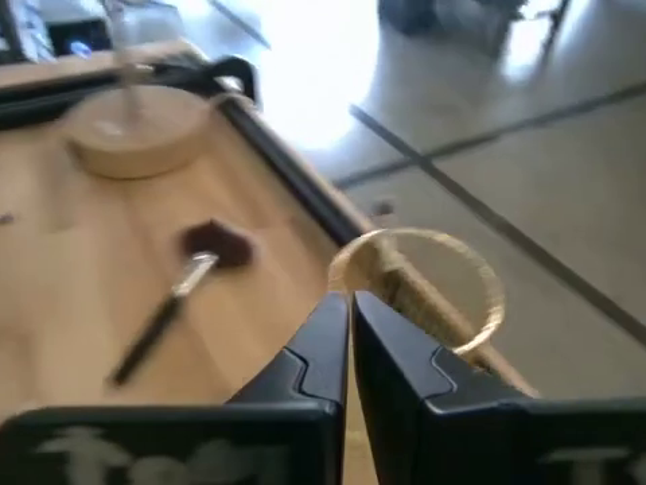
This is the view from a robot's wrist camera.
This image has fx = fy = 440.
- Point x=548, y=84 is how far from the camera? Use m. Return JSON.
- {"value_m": 2.63}
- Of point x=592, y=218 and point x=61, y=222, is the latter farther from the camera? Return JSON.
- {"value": false}
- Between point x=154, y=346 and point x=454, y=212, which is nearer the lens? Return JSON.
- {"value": "point x=154, y=346"}
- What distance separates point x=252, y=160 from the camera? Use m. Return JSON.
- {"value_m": 0.45}
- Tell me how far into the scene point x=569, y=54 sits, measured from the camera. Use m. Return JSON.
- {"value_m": 3.00}
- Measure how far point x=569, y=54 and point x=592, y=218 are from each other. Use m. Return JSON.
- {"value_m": 1.84}
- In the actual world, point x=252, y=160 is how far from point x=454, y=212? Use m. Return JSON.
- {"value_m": 1.42}
